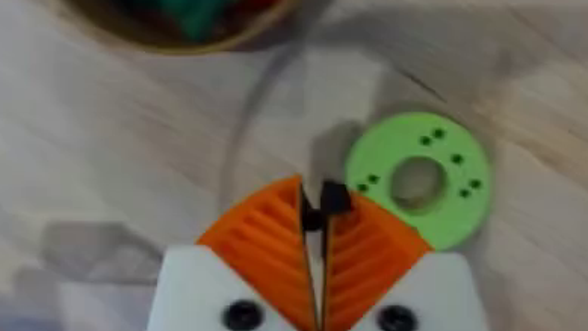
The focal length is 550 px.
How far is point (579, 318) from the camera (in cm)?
36.7
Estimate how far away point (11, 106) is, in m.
0.366
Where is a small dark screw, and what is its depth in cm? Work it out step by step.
Pixel: (244, 315)
Endpoints: (222, 315), (263, 315)
Size in the image = 263 - 222 = 41 px
Actual size ≈ 1.1 cm
Distance from the camera = focal length × actual size / size in the image = 550 × 1.1 / 41 = 14.8 cm
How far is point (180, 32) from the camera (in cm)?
30.2
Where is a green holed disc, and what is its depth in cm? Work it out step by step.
Pixel: (414, 138)
Endpoints: (369, 131), (485, 214)
Size in the image = √((485 - 369)² + (214 - 131)²) = 143 px
Actual size ≈ 8.7 cm
Distance from the camera = focal length × actual size / size in the image = 550 × 8.7 / 143 = 33.5 cm
